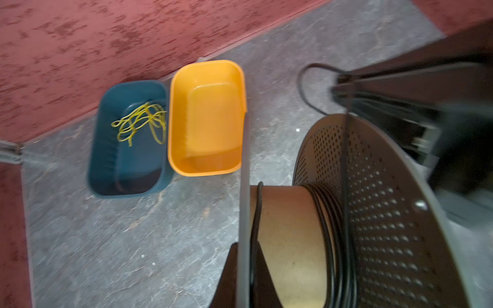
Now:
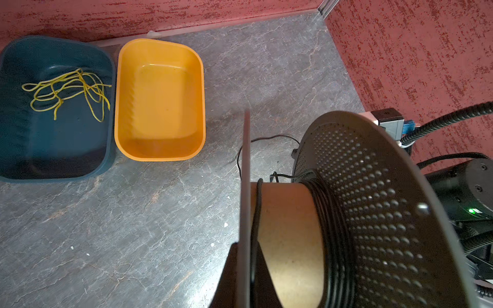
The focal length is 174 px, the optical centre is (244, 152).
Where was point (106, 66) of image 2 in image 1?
[164, 96]
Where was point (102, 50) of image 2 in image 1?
[161, 83]
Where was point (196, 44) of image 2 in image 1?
[239, 57]
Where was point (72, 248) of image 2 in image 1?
[143, 256]
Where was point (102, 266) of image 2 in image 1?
[164, 277]
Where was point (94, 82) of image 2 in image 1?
[156, 111]
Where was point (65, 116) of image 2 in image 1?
[138, 142]
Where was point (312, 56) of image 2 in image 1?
[381, 31]
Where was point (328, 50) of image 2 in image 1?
[405, 17]
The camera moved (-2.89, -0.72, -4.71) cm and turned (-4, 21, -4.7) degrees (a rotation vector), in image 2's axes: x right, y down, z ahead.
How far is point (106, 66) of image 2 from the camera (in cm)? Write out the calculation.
In image 1: (164, 96)
Lens distortion: small
Without the rotation = (164, 96) rotated by (4, -21, 4.7) degrees = (69, 51)
Parallax in x = 69 - 106 = -37 px
Pixels from centre = 69 - 244 = -175 px
Depth = (focal length * move right - pixels from centre * move ahead) / parallax = (174 * (-2.89) - (-175) * (-4.71)) / (-37) = (-502.86 - 824.25) / (-37) = -1327.11 / (-37) = 35.9 cm
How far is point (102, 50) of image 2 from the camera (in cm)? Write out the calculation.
In image 1: (161, 83)
Lens distortion: small, but non-square pixels can throw off triangulation
Estimated depth ~ 33.4 cm
